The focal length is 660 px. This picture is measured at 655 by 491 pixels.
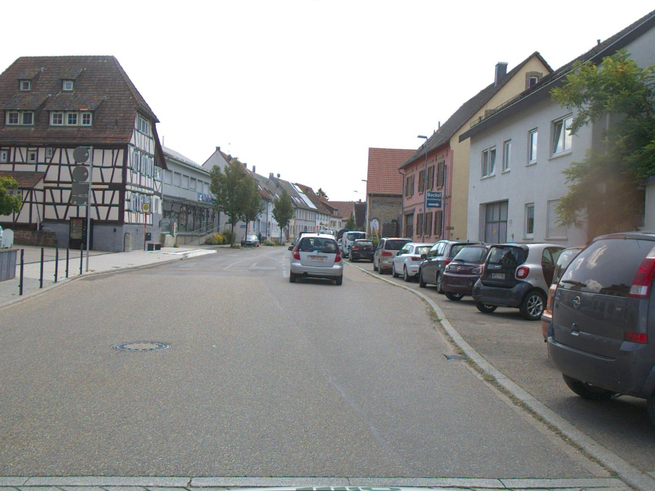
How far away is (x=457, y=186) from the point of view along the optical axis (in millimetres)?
41689

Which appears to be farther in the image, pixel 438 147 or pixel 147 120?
pixel 147 120

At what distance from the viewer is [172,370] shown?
7.53 metres

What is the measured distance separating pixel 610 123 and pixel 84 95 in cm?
3405

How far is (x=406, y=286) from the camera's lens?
75.1 ft

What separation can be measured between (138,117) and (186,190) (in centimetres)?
2662

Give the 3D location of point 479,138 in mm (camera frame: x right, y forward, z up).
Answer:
(7975, 34737, 5362)

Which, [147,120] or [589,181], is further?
[147,120]

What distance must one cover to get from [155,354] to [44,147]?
38.2m

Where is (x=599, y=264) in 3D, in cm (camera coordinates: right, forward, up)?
(247, 605, -16)

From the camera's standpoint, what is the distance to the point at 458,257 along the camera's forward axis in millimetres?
17294

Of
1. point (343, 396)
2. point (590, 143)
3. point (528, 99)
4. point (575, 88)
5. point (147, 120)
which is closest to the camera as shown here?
point (343, 396)

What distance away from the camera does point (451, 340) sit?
10601 millimetres

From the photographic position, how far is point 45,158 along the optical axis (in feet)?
138

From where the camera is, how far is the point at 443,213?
42238 mm

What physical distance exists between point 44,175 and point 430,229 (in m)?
25.8

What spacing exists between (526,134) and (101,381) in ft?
80.6

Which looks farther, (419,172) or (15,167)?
(419,172)

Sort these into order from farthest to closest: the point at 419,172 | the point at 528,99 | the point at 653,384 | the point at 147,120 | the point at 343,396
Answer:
the point at 419,172 > the point at 147,120 > the point at 528,99 > the point at 343,396 > the point at 653,384

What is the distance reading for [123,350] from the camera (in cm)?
867

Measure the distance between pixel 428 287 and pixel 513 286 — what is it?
353 inches

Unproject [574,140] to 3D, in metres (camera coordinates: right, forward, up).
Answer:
(8.67, 23.41, 3.52)

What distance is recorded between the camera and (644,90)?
64.9 feet
